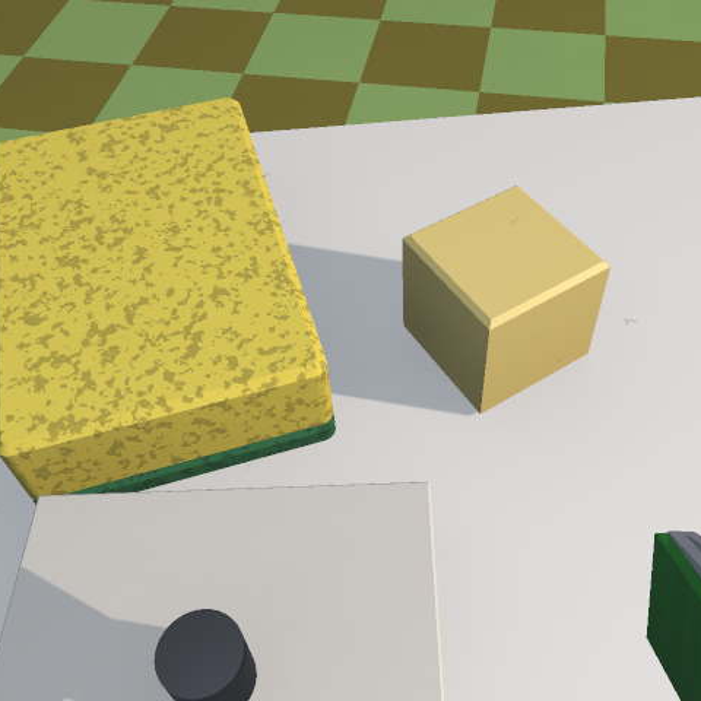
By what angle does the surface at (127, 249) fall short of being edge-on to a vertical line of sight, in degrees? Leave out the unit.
90

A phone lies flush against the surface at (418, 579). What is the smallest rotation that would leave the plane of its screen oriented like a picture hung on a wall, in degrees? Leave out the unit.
90

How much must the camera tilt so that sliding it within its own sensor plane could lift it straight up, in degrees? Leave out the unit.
51

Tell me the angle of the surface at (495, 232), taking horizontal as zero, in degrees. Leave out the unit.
0

